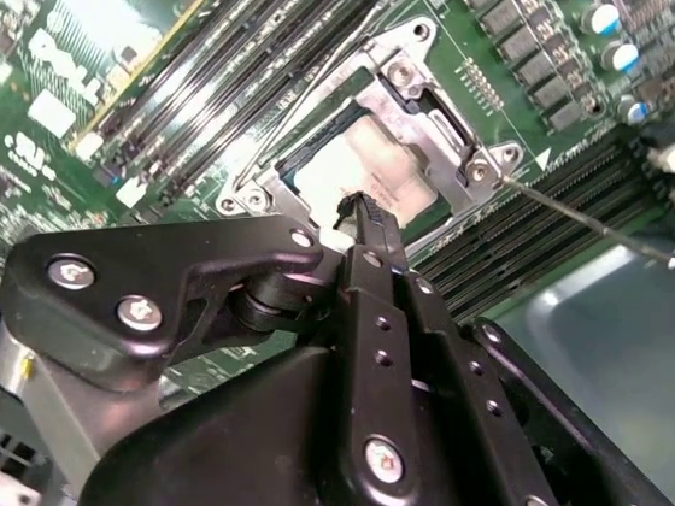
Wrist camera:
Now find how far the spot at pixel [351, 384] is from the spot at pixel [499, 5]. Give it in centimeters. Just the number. 13.0
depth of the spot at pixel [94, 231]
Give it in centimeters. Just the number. 8.3
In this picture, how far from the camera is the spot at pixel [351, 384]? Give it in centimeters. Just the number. 7.5
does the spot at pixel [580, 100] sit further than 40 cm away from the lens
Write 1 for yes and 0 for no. 0
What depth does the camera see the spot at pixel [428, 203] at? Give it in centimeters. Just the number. 18.2
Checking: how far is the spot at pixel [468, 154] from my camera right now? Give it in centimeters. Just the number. 17.7
